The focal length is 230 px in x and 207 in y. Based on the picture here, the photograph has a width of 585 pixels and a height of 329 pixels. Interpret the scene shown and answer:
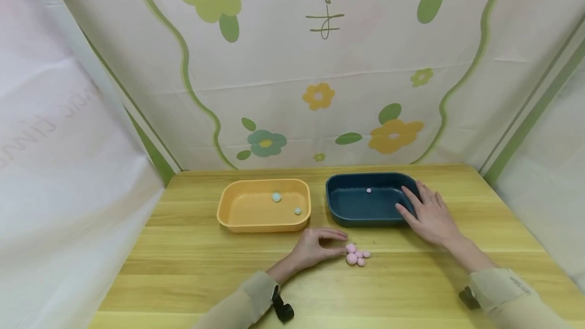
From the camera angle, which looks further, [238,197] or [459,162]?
[459,162]

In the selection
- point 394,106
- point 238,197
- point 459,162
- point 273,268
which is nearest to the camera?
point 273,268

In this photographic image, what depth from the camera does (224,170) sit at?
813 mm

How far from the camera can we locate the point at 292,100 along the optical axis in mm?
580

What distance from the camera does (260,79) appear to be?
535 millimetres

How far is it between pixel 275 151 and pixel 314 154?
0.13 metres

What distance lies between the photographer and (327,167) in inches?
30.51

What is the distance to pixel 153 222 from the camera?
0.65 meters

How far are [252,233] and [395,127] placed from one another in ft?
1.69

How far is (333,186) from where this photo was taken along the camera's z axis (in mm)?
708

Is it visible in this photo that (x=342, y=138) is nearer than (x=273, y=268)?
No

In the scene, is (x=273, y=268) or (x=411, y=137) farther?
(x=411, y=137)

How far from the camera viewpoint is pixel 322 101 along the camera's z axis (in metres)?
0.58

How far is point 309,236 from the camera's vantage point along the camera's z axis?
52.0 cm

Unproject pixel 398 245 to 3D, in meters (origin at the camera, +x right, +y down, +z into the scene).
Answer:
(0.260, 0.220, 0.561)

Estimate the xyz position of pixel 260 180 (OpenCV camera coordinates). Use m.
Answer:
(-0.098, 0.055, 0.680)

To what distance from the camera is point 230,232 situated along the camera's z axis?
1.979 ft

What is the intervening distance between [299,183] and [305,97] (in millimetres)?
279

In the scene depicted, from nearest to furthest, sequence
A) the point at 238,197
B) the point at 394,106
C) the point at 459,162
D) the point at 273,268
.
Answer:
the point at 273,268
the point at 394,106
the point at 238,197
the point at 459,162

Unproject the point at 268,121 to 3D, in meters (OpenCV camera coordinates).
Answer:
(-0.067, -0.133, 0.630)

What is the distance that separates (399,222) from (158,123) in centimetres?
73.6

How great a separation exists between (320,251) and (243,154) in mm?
406

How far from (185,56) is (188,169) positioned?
17.90 inches
